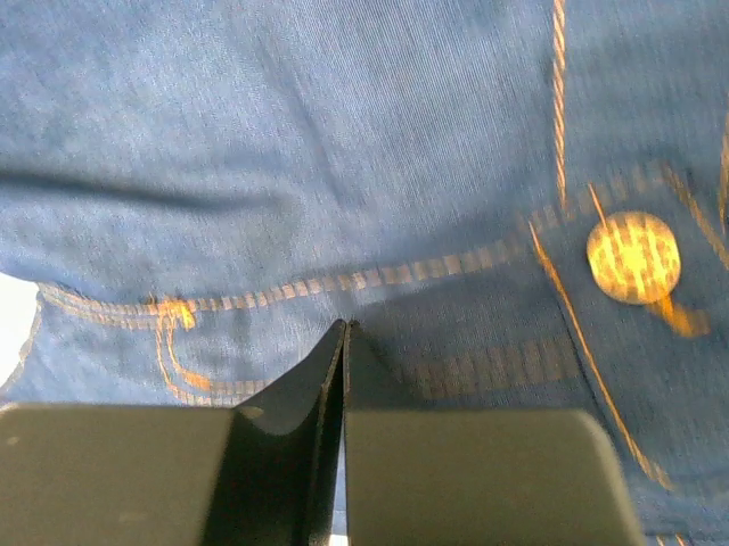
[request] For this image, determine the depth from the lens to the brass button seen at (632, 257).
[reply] 12.2 centimetres.
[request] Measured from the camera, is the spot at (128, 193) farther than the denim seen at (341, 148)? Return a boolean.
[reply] True
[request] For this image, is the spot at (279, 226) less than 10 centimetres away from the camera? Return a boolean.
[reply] False
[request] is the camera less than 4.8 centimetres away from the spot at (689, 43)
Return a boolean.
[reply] False
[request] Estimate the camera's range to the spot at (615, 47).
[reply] 10.7 centimetres.
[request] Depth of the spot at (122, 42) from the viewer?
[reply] 14.7 centimetres.
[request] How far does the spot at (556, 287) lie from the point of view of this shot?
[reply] 13.2 centimetres.
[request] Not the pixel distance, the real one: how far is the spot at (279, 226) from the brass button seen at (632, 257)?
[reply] 10.9 centimetres.
